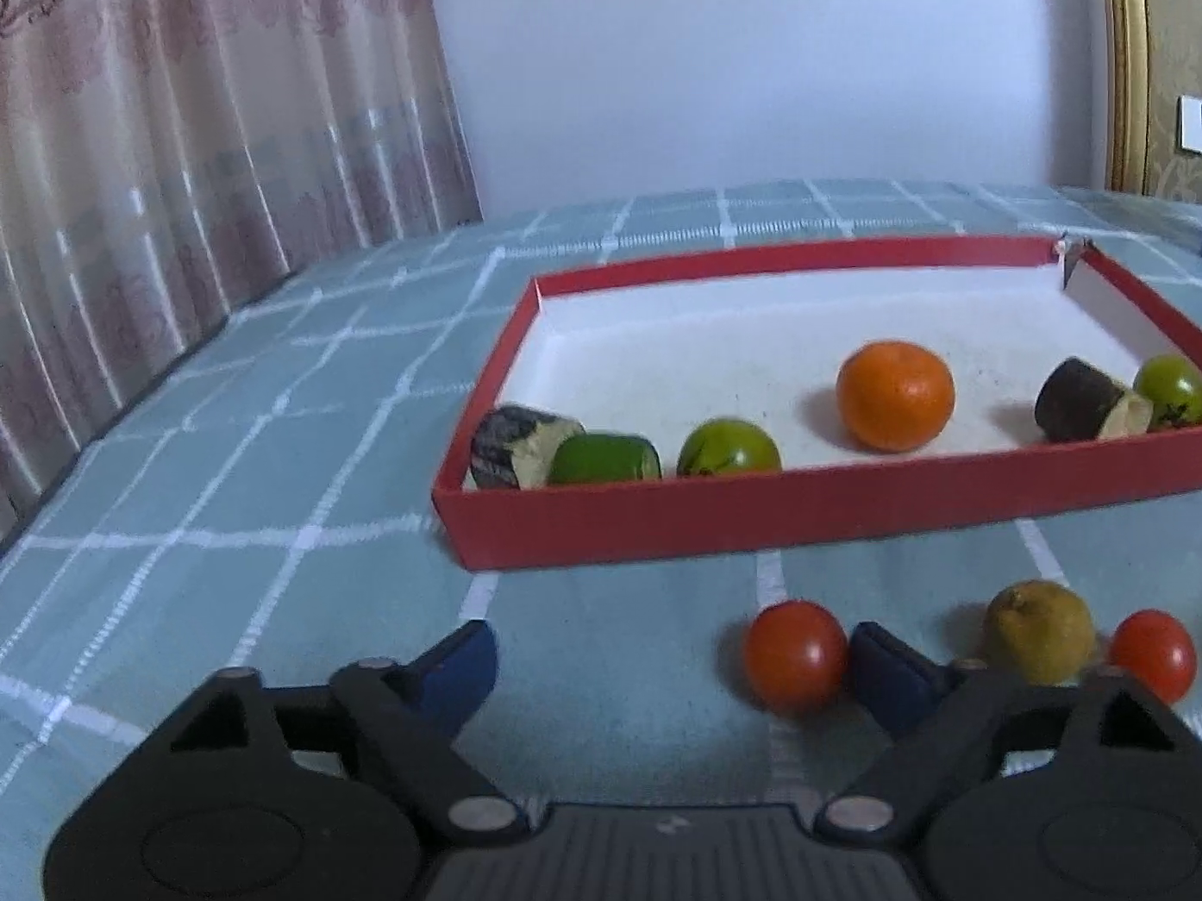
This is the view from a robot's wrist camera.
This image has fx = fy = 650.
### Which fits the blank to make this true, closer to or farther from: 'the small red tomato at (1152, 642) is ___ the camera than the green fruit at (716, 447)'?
Closer to

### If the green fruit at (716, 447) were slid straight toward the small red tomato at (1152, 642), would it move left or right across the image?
Right

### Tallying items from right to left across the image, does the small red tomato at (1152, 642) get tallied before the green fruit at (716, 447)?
Yes

